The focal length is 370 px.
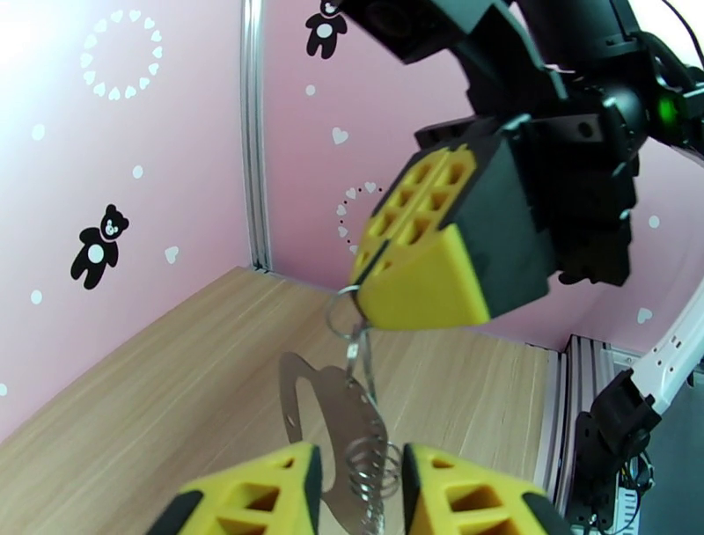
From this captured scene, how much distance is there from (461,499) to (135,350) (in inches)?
25.64

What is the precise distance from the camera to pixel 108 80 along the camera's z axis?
1.415ft

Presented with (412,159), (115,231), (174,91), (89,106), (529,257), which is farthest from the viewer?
(174,91)

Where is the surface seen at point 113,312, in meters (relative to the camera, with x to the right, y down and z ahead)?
(-0.449, 0.068, 0.551)

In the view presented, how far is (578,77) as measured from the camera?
0.134 meters

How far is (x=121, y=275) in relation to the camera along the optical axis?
0.559 meters

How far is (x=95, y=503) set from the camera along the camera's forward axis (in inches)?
11.23

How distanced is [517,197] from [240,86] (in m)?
0.789

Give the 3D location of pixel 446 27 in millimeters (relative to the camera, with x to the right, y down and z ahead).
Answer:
(28, -81, 97)

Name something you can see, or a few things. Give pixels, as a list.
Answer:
- flat metal tag (311,406)
- wire coil (370,458)

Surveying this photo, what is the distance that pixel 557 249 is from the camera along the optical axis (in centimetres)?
13.0

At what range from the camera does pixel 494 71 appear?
0.399 feet

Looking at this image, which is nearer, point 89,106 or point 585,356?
point 89,106

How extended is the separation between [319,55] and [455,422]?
27.20 inches

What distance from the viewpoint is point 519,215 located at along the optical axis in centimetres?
10.9

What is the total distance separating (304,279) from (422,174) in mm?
767

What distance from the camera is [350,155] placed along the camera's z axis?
0.698 meters

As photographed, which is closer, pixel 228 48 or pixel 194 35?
pixel 194 35
